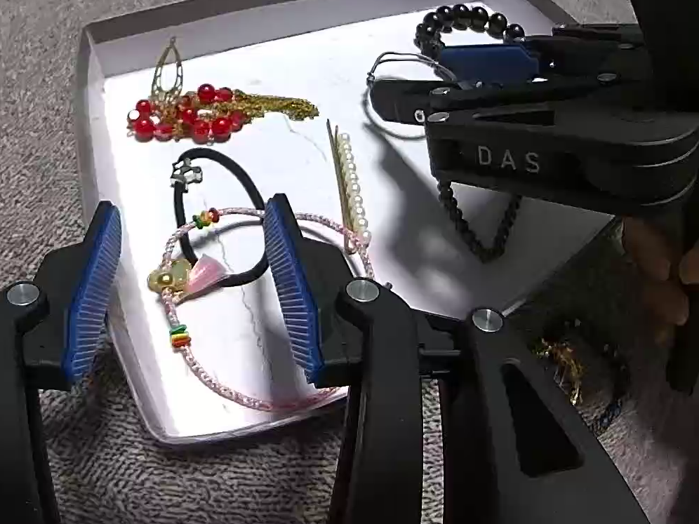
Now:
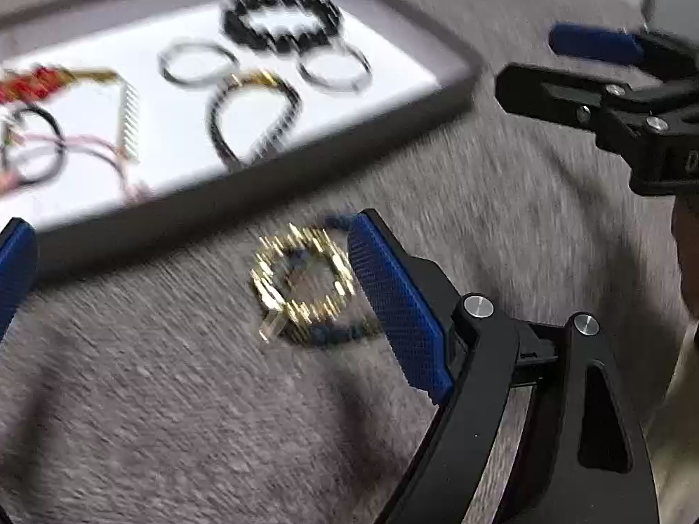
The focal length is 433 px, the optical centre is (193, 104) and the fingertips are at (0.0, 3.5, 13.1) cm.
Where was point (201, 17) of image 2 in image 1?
[391, 35]
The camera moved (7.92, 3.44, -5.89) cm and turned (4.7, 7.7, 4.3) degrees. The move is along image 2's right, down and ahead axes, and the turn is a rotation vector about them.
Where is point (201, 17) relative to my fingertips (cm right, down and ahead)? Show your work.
Same point in image 1: (391, 35)
Lens distortion: too large to triangulate
Estimated depth ~ 32.3 cm
Right of the camera = (x - centre x) * depth / focal length = (201 - 193) * 32.3 / 433 = 0.6 cm
Down from the camera = (y - centre y) * depth / focal length = (17 - 104) * 32.3 / 433 = -6.5 cm
From the fingertips = (right, down, depth) - fingertips = (0.6, -6.5, 32.3) - (0.0, 3.5, 13.1) = (0.6, -10.0, 19.2) cm
If I closed now, would that point be between the fingertips? no
